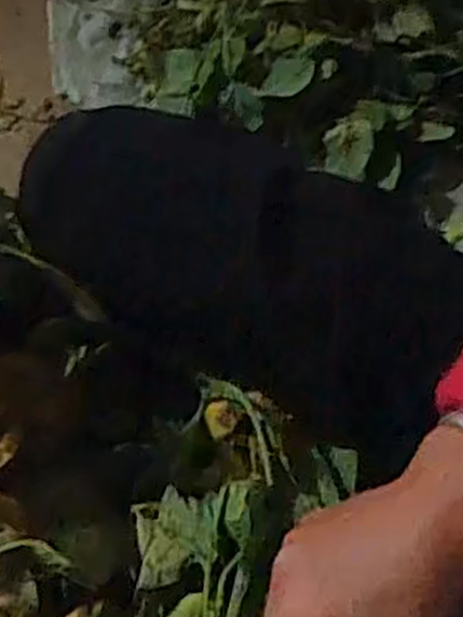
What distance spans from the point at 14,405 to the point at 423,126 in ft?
2.108

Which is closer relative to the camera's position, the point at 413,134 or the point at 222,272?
the point at 222,272

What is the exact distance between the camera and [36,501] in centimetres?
45.9

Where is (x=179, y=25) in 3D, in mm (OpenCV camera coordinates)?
(-67, -369, 1015)

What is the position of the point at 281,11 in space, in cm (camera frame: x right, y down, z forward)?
(6.2, -36.9, 97.4)

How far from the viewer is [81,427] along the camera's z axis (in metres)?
0.482

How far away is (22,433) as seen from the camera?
0.470 m

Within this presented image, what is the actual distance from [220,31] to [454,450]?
0.747 meters

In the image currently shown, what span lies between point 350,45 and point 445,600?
2.495 ft

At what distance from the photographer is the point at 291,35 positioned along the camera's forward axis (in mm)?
965

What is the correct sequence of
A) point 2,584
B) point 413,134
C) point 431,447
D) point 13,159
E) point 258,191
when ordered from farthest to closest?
point 13,159
point 413,134
point 258,191
point 2,584
point 431,447

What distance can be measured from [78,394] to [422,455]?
0.692 feet

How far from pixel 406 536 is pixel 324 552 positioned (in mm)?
34

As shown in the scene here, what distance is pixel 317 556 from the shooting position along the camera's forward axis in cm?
34.7

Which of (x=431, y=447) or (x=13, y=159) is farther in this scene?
(x=13, y=159)

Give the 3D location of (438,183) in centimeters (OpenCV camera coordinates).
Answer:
(25.0, -15.3, 98.6)

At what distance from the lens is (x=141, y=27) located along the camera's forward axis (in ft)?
3.410

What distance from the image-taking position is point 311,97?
0.944 meters

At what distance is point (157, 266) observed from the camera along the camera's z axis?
0.486 m

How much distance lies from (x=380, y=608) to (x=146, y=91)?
2.683 ft

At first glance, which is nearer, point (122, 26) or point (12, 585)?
point (12, 585)

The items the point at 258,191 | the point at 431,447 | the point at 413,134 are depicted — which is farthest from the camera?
the point at 413,134

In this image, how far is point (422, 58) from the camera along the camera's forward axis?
95.1cm
